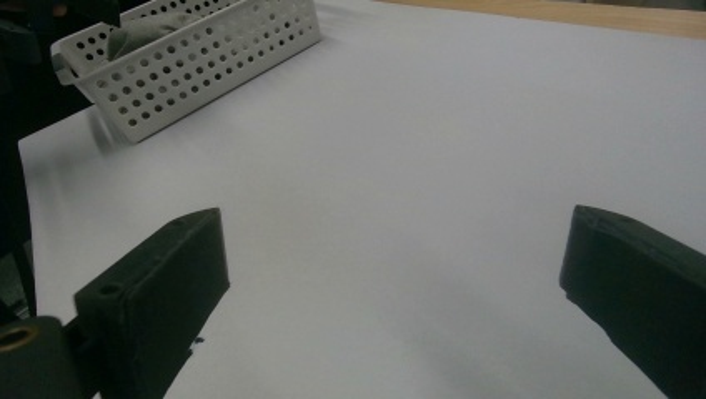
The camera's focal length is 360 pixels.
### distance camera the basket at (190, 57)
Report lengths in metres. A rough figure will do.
0.38 metres from the camera.

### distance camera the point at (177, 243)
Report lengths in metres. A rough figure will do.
0.07 metres from the camera.

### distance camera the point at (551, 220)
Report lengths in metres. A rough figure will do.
0.20 metres from the camera.

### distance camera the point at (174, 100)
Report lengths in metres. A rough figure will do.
0.39 metres from the camera.

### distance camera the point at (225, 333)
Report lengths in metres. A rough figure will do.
0.20 metres from the camera.

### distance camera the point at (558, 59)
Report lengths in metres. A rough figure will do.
0.31 metres from the camera.

